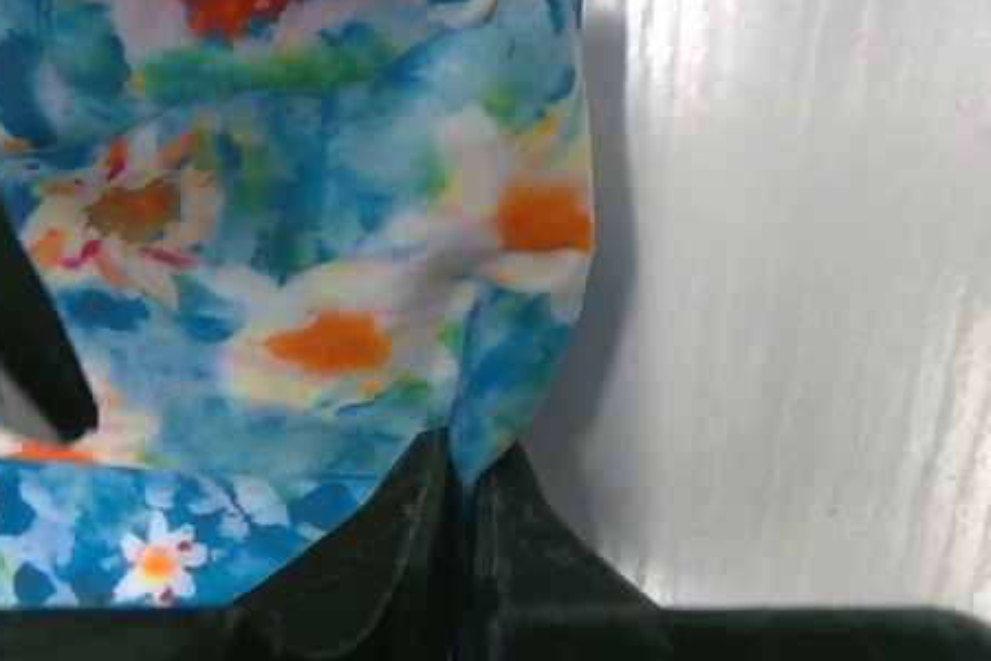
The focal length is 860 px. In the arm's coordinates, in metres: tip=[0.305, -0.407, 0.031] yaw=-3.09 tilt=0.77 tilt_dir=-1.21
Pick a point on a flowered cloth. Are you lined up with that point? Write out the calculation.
Flowered cloth: pixel (293, 197)
Going straight down, the gripper lands at: (485, 440)
Offset right in the image ≈ -0.023 m
Offset up in the image ≈ 0.044 m
Image right, in the arm's axes = (cos(yaw), sin(yaw)) = (cos(-3.09), sin(-3.09)) = (-0.999, -0.052)
Image up, in the arm's axes = (-sin(yaw), cos(yaw)) = (0.052, -0.999)
Move = offset right × image right + offset up × image up = -0.023 × (-0.999, -0.052) + 0.044 × (0.052, -0.999) = (0.025, -0.043) m
Goal = tip + move = (0.305, -0.407) + (0.025, -0.043) = (0.330, -0.450) m
Length of the move = √(0.025² + (-0.043)²) = 0.050 m
Lined up (within 0.02 m)? 0.050 ≥ 0.02, so no
